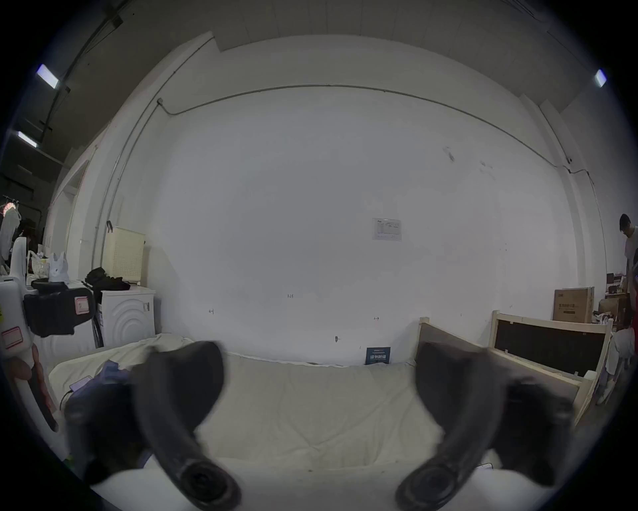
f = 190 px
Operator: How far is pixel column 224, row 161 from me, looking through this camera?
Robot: 1.5 m
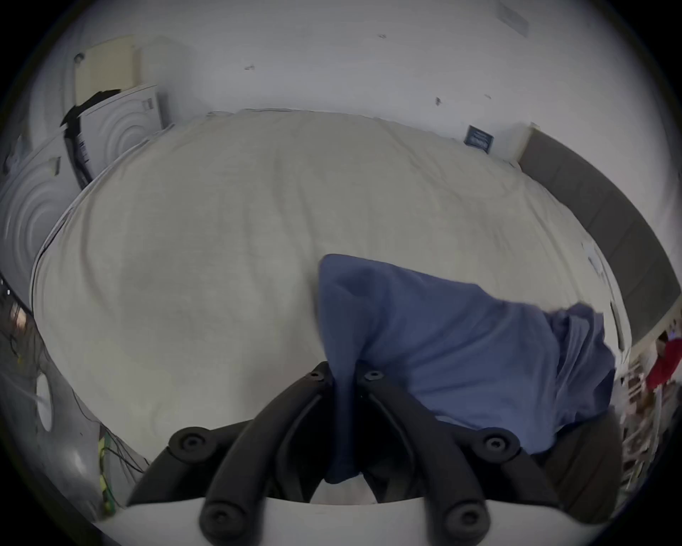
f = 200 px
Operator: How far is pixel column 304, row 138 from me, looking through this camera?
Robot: 0.4 m
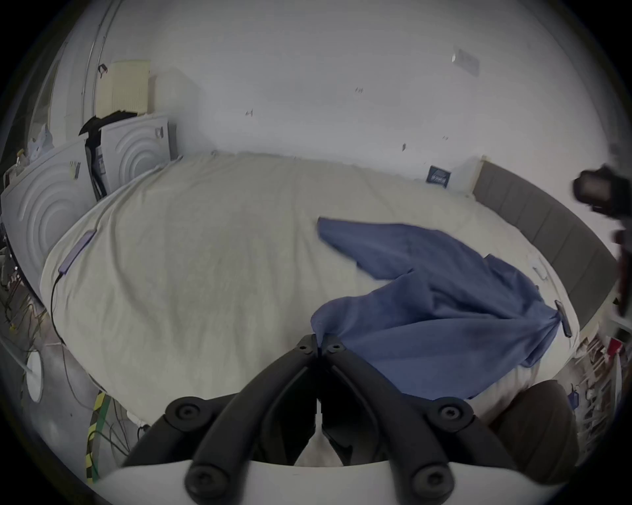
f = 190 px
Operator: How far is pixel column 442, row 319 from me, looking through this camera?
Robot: 0.2 m
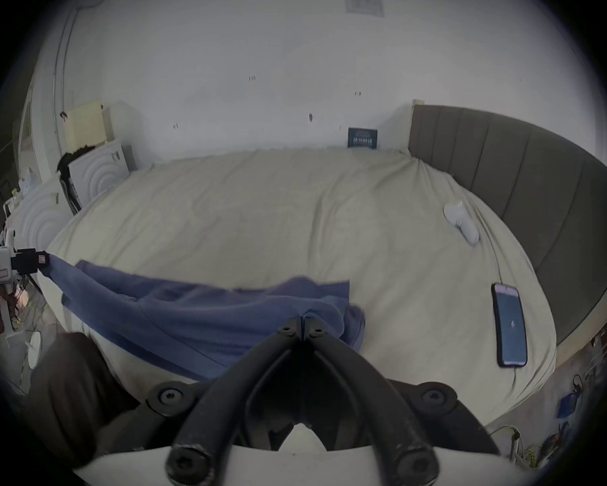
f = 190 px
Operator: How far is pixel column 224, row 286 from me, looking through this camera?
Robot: 0.3 m
